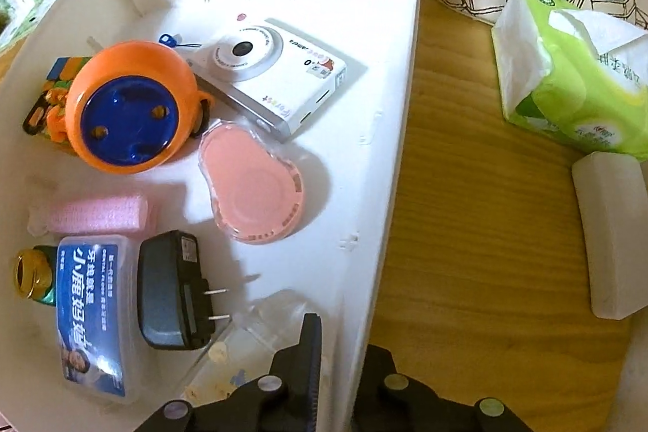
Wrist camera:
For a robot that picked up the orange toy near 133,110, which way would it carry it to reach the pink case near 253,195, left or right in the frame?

right

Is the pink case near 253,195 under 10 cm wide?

yes

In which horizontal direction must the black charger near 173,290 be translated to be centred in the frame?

right

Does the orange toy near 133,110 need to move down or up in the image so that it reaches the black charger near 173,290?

down

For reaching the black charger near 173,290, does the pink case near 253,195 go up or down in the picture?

down

